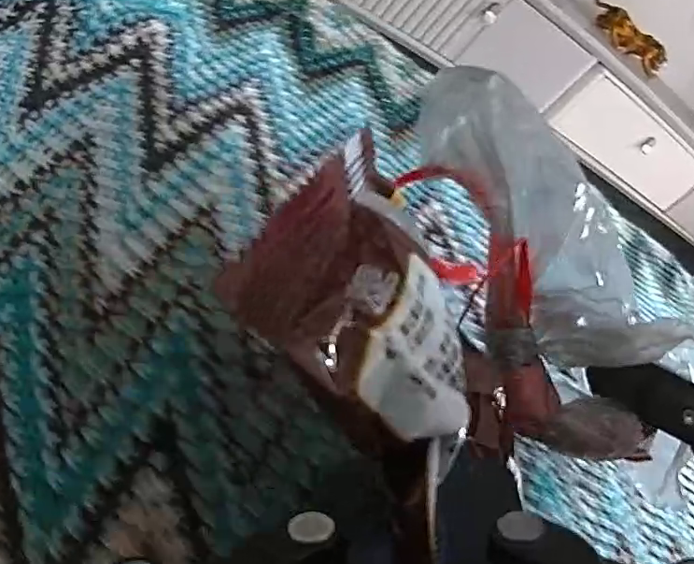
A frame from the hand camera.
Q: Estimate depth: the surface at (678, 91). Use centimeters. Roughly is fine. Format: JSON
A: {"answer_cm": 160}
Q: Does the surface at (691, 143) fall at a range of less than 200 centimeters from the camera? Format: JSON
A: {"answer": true}
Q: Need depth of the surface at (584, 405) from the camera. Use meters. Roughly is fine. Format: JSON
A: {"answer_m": 0.16}
